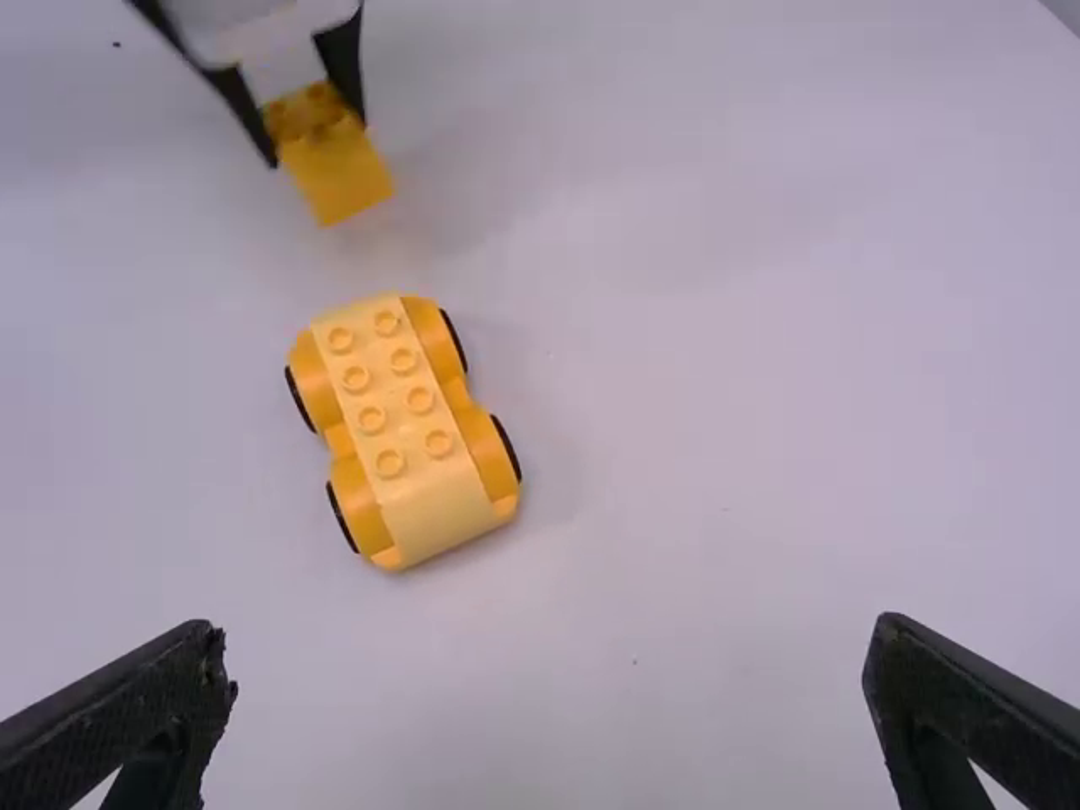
Does the width of the yellow block @ <328, 152> exceed 1.4 centimetres? Reply YES or NO. Answer: YES.
